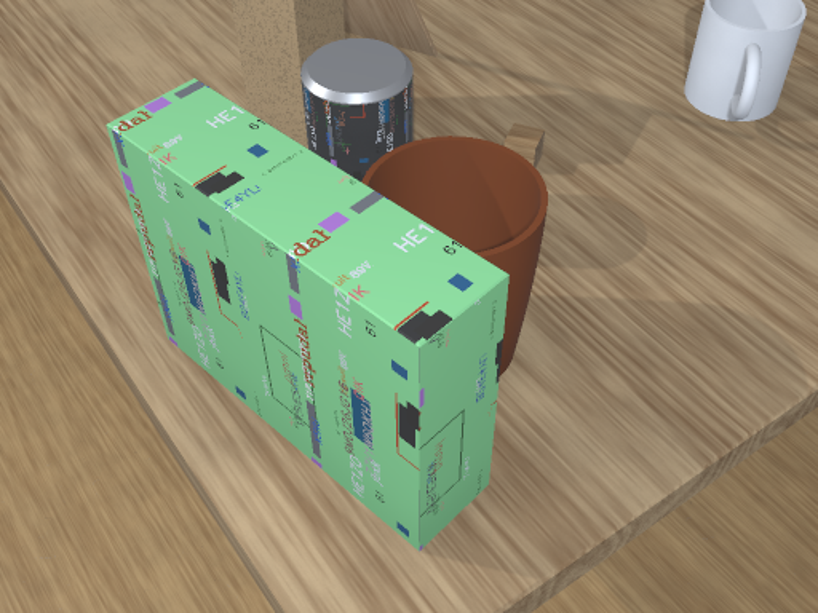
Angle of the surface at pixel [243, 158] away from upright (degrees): 90
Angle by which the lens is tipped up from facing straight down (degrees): 43
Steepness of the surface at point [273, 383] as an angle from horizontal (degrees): 90
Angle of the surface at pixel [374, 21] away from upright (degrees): 31
